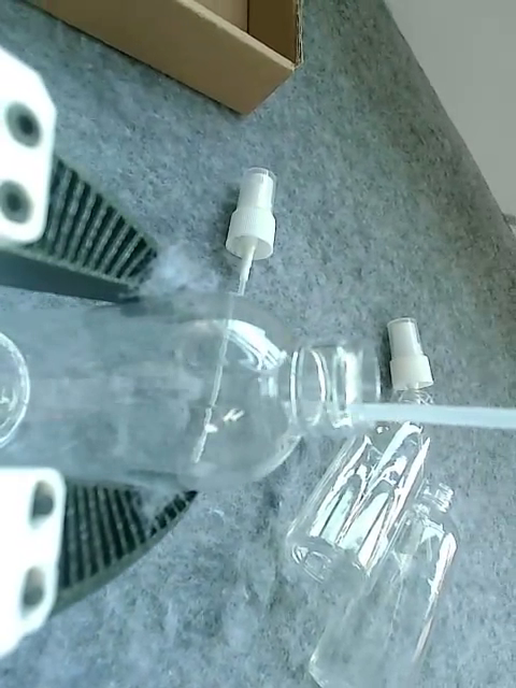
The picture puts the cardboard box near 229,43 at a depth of 8.7 in.
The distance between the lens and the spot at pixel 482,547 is 12.2 in.
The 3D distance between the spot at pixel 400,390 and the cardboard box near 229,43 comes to 7.8 in.
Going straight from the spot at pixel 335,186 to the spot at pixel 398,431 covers 6.1 in.
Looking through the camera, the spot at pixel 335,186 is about 11.9 in away.
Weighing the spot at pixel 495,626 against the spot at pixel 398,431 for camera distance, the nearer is the spot at pixel 398,431.
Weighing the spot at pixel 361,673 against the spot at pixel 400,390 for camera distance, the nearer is the spot at pixel 361,673.
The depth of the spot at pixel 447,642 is 10.7 in.
